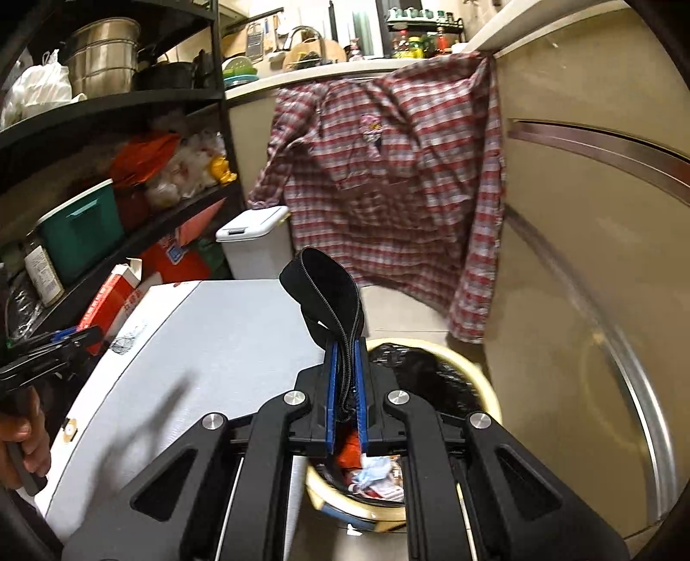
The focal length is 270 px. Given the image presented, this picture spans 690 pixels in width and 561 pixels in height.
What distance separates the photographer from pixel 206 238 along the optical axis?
897mm

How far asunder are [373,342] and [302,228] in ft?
2.11

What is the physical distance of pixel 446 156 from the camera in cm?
50.6

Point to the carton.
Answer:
(106, 302)

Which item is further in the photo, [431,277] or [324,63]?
[324,63]

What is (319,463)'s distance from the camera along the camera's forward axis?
0.908ft

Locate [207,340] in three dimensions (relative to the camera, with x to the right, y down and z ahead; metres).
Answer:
(-0.241, 0.100, 0.412)

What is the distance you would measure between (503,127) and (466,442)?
0.56m

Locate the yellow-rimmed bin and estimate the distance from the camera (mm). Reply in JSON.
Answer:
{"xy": [487, 389], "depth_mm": 307}

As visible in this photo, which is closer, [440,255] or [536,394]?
[536,394]

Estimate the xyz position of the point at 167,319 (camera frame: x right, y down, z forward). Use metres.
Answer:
(-0.378, 0.077, 0.466)

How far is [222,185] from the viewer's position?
85.9 cm

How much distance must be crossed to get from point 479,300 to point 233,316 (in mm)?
537

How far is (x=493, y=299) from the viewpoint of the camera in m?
0.54

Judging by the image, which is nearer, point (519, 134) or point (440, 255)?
point (519, 134)

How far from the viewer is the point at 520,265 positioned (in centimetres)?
39.9

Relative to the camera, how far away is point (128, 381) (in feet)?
1.06

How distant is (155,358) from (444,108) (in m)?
0.77

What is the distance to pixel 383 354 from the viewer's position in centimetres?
36.6
